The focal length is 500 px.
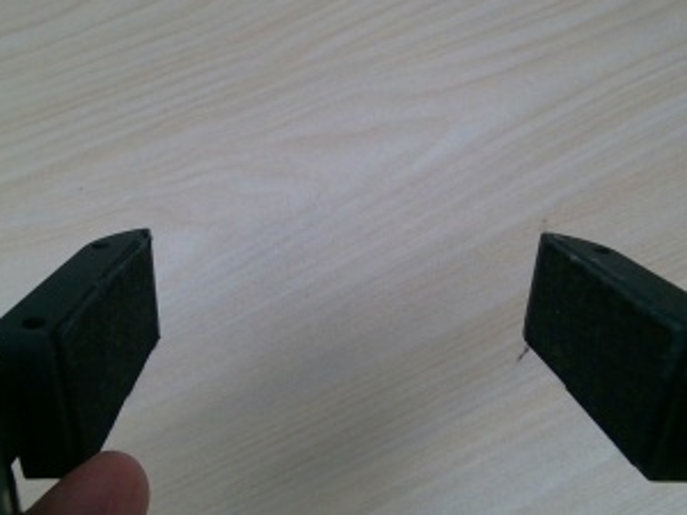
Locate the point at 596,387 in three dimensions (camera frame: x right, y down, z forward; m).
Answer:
(0.044, 0.023, 0.090)

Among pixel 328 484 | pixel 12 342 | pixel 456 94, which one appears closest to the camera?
pixel 12 342

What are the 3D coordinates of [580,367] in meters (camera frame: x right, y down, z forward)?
(0.043, 0.020, 0.094)

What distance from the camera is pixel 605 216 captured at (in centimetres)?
19.5

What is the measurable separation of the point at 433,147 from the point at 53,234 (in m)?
0.15

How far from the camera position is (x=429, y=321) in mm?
179

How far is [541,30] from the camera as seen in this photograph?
0.738 feet

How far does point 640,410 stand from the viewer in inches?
3.13

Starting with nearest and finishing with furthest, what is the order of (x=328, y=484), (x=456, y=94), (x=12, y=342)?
1. (x=12, y=342)
2. (x=328, y=484)
3. (x=456, y=94)

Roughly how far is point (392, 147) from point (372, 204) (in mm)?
27

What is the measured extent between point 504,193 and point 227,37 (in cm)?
13.7

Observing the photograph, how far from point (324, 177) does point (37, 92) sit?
131 millimetres

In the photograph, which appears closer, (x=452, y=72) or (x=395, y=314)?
(x=395, y=314)

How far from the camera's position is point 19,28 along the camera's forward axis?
218mm

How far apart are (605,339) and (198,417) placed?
12.9cm

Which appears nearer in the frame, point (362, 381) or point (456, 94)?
point (362, 381)

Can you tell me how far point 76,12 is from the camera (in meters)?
0.22

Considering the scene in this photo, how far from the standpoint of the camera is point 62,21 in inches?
8.64

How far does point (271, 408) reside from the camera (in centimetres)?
16.7

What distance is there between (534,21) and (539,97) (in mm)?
41

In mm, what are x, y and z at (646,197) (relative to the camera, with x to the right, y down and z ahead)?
(116, -23, 198)

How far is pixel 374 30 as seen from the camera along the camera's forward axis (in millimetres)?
222

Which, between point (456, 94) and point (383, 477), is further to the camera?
point (456, 94)
